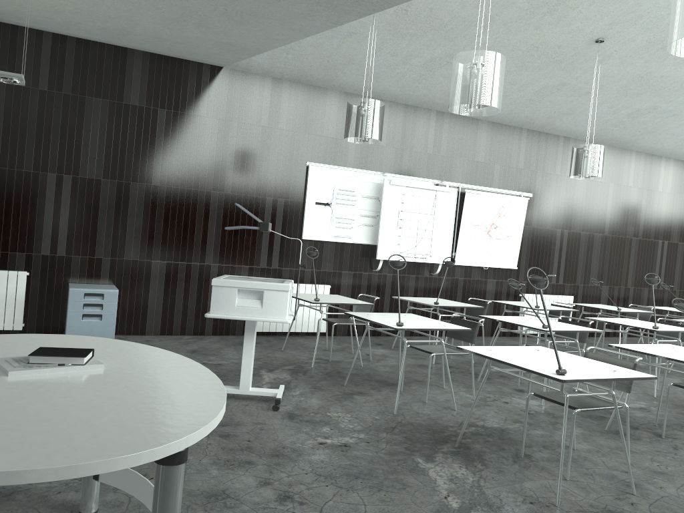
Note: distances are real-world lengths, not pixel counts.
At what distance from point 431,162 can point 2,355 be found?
700 centimetres

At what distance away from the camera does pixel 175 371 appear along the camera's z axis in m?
2.11

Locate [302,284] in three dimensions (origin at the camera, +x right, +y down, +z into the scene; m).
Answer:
(-0.51, 0.36, 7.61)

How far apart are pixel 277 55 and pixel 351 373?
3815mm

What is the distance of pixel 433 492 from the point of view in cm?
308

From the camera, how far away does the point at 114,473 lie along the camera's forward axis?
2.47 m

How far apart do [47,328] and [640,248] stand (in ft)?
30.8

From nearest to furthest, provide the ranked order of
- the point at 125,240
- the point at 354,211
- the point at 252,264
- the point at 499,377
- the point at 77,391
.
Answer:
the point at 77,391 → the point at 499,377 → the point at 125,240 → the point at 252,264 → the point at 354,211

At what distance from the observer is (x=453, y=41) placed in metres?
6.88

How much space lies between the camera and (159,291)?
6.93 metres

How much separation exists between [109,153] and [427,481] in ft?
16.9

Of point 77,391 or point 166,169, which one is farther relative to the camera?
point 166,169

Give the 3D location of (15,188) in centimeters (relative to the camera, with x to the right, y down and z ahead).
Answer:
(-344, -71, 624)

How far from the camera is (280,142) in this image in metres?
7.48

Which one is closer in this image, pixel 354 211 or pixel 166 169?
pixel 166 169

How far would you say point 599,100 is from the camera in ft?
27.6

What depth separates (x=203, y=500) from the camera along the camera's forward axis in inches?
110

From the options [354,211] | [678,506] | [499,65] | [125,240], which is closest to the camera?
[678,506]

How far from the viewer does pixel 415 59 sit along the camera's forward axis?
7.19m

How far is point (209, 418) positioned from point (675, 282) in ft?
37.1

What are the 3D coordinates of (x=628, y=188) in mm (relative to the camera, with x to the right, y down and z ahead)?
(4942, -1179, 10203)

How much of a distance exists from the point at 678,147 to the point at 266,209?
741cm
